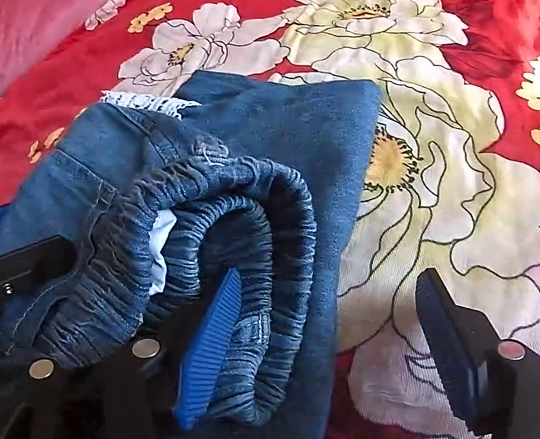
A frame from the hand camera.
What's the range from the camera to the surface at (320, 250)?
About 4.9 in.
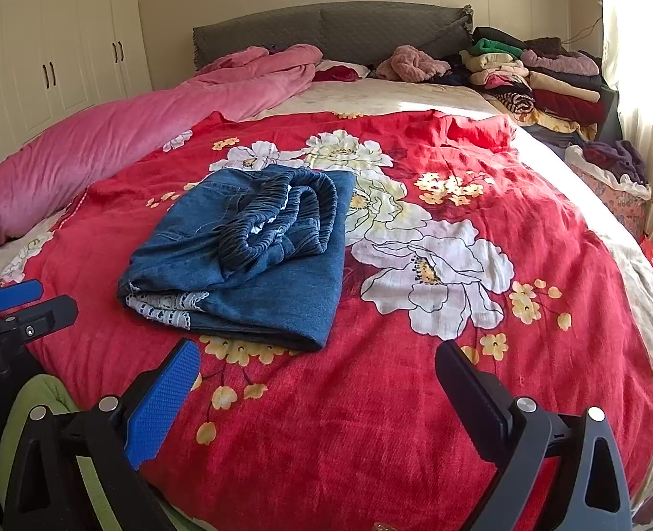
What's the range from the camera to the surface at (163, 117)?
About 23.0 in.
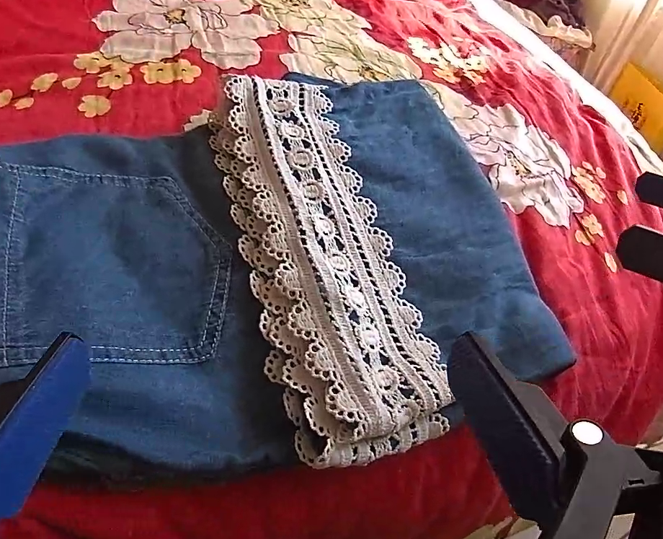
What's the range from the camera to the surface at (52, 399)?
About 3.2 in.
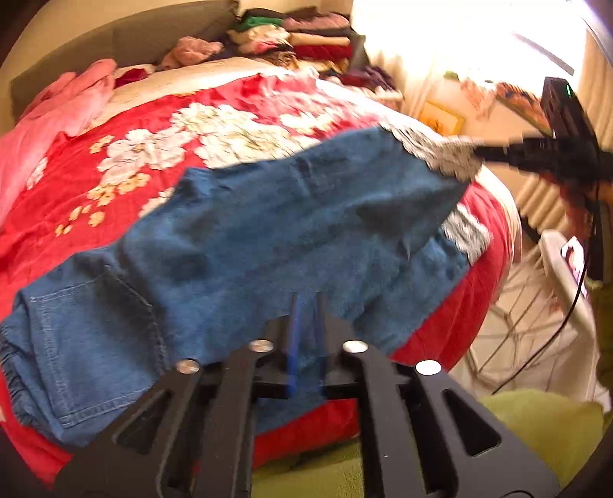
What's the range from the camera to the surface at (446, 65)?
About 41.5 in.
